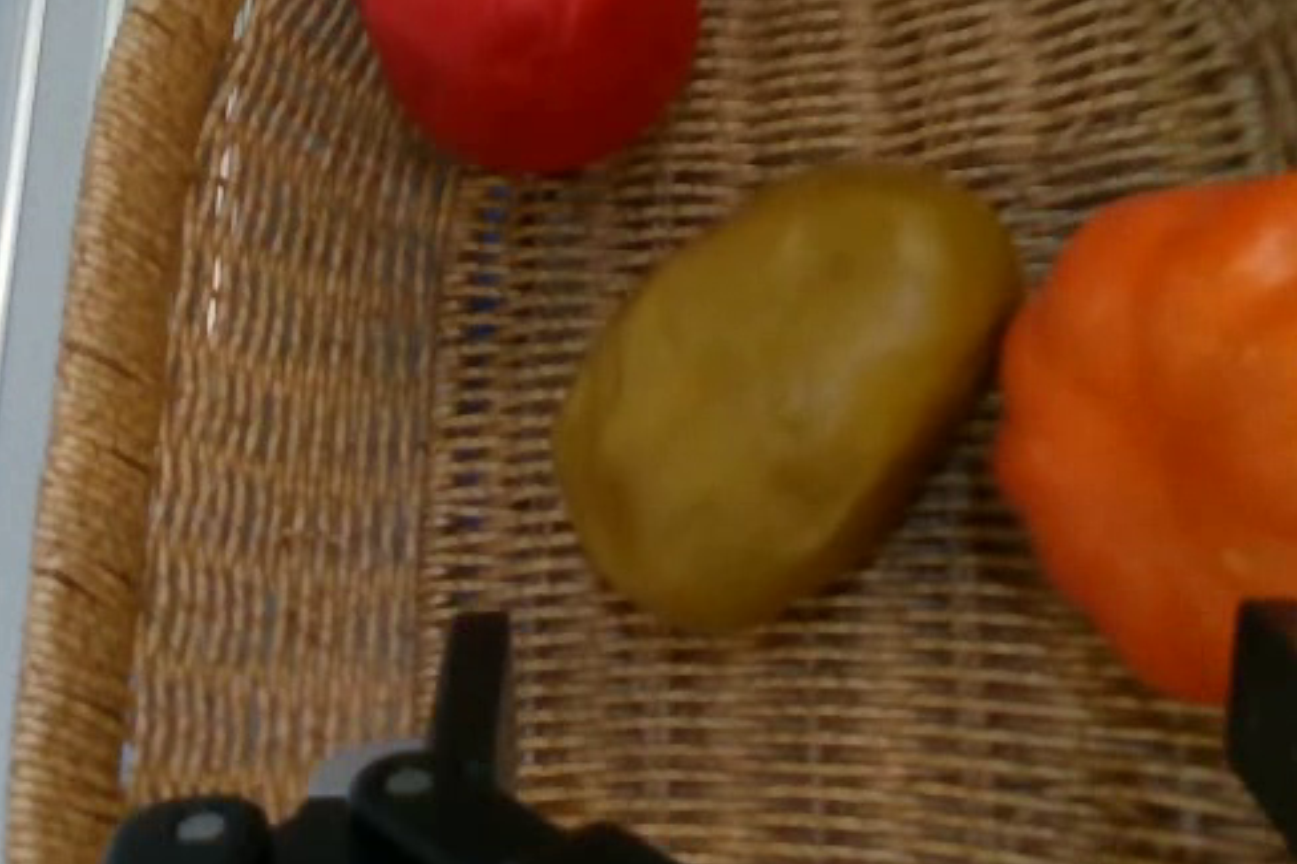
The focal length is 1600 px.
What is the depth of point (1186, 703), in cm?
27.1
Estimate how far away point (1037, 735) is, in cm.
28.0
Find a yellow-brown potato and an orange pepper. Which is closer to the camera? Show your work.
Yellow-brown potato: at (756, 416), depth ≈ 26.3 cm
Orange pepper: at (1205, 455), depth ≈ 22.5 cm
Depths: 22.5 < 26.3
Closer: orange pepper
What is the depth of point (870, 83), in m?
0.331
